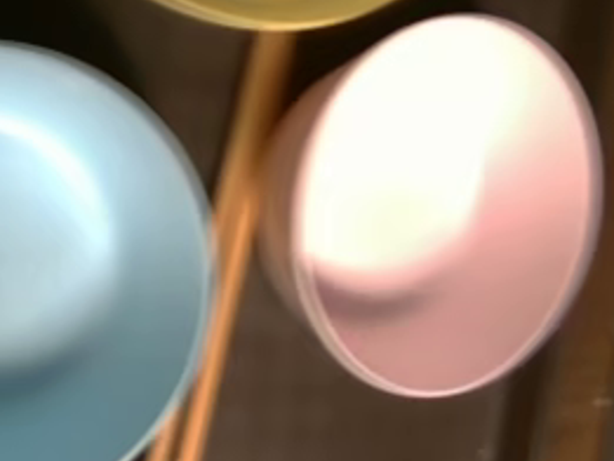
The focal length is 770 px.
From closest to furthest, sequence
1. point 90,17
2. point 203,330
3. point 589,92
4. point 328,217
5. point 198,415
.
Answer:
1. point 203,330
2. point 90,17
3. point 198,415
4. point 328,217
5. point 589,92

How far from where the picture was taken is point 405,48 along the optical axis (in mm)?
239

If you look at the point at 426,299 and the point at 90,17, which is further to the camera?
the point at 426,299

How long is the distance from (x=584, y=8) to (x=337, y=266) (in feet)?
0.505

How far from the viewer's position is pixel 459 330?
11.05 inches

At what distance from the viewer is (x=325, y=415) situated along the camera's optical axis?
293mm

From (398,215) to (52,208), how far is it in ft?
0.428

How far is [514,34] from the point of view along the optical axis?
24.7 cm

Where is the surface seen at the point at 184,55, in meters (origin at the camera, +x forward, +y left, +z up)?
(0.246, 0.040, 0.056)

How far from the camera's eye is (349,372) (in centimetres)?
29.7

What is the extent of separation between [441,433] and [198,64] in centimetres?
18.2

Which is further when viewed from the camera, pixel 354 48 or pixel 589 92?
pixel 589 92

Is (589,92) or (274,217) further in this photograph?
(589,92)

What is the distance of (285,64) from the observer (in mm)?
263

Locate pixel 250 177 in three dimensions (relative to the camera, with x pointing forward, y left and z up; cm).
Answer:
(25.9, 2.0, 1.8)

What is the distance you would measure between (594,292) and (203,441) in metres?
0.196

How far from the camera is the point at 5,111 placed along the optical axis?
0.689 ft

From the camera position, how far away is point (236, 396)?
272 millimetres

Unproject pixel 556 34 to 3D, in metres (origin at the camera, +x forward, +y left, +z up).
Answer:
(0.330, -0.098, 0.079)

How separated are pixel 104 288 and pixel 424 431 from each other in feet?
0.507

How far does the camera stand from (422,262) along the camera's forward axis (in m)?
0.301

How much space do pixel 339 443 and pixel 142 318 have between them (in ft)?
0.365

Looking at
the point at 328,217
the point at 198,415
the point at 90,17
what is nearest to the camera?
the point at 90,17
